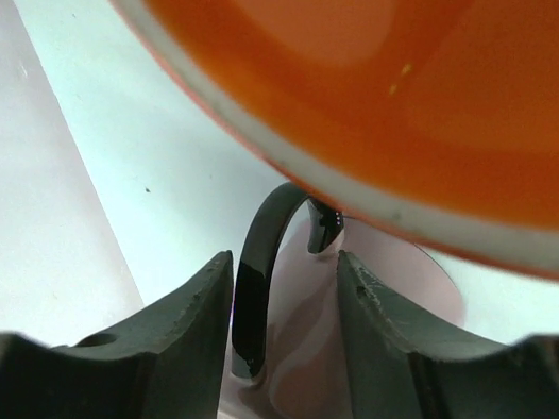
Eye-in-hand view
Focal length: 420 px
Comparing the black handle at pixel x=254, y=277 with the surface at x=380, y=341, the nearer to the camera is the surface at x=380, y=341.
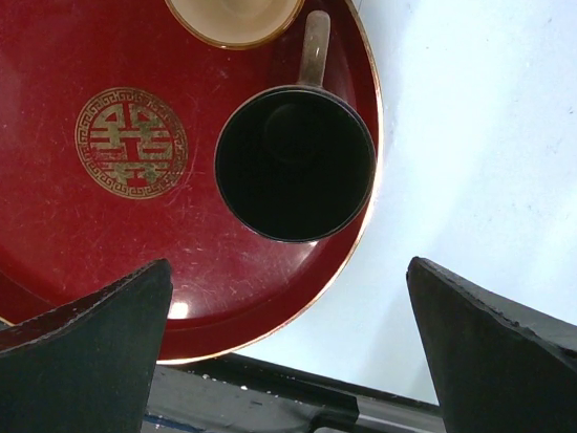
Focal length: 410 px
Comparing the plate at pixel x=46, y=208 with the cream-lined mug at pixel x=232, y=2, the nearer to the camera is the cream-lined mug.
